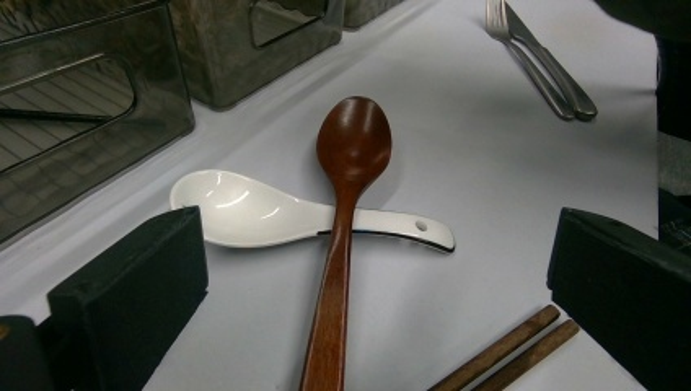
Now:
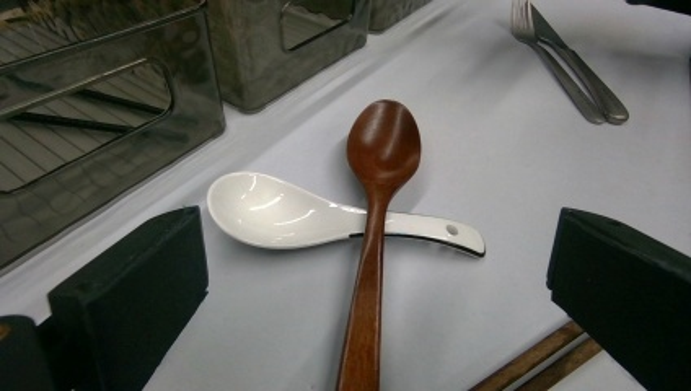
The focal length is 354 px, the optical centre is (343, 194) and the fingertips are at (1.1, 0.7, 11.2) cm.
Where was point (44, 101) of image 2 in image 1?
out of view
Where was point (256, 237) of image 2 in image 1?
[221, 235]
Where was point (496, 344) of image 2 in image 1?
[463, 339]
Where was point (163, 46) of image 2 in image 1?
[125, 41]
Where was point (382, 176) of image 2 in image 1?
[351, 173]
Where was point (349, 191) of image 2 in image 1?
[318, 188]
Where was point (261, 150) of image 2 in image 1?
[231, 148]
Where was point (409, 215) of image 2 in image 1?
[380, 212]
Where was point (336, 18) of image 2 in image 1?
[311, 15]
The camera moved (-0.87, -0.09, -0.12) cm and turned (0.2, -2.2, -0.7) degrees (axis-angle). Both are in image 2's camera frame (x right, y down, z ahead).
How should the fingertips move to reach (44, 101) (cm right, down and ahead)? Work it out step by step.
In image 1: out of view, so can't triangulate
Estimated depth ≈ 13.4 cm
Right of the camera = (x - centre x) * depth / focal length = (44 - 343) * 13.4 / 354 = -11.3 cm
Down from the camera = (y - centre y) * depth / focal length = (101 - 194) * 13.4 / 354 = -3.5 cm
Offset = (right, down, depth) - fingertips = (-11.3, -3.5, 13.4) - (1.1, 0.7, 11.2) = (-12.4, -4.2, 2.2) cm
Between the fingers? no
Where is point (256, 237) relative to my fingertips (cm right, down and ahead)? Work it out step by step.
In image 1: (221, 235)
Lens distortion: small
With the camera's turn undone = (221, 235) rotated by (-0.2, 2.2, 0.7) degrees = (235, 234)
Shift in x = 235 - 256 = -21 px
Pixels from centre = 235 - 343 = -108 px
Depth = (focal length * move right - pixels from centre * move ahead) / shift = (354 * (-0.87) - (-108) * (-0.12)) / (-21) = (-307.98 - 12.96) / (-21) = -320.94 / (-21) = 15.3 cm
Right of the camera = (x - centre x) * depth / focal length = (256 - 343) * 15.3 / 354 = -3.8 cm
Down from the camera = (y - centre y) * depth / focal length = (237 - 194) * 15.3 / 354 = 1.9 cm
Offset = (right, down, depth) - fingertips = (-3.8, 1.9, 15.3) - (1.1, 0.7, 11.2) = (-4.9, 1.2, 4.1) cm
Between the fingers? no
